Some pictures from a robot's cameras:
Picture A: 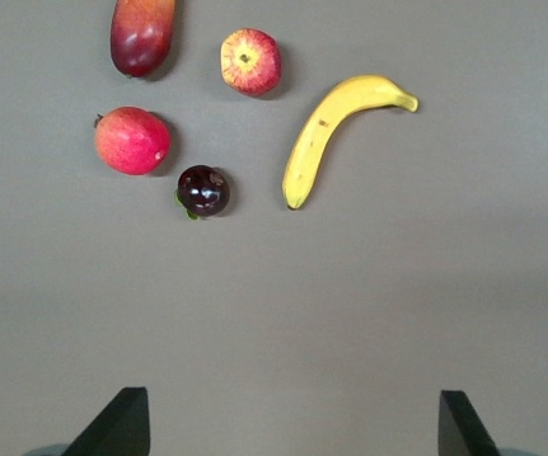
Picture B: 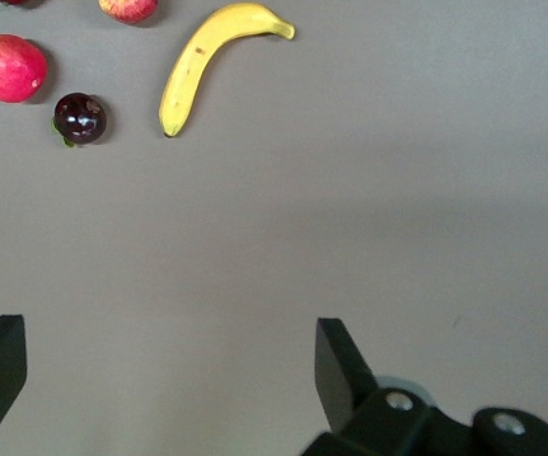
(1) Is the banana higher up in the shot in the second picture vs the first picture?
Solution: Yes
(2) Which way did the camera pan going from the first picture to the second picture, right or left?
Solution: Right
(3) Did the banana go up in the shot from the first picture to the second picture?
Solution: Yes
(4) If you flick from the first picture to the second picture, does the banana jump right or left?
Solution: Left
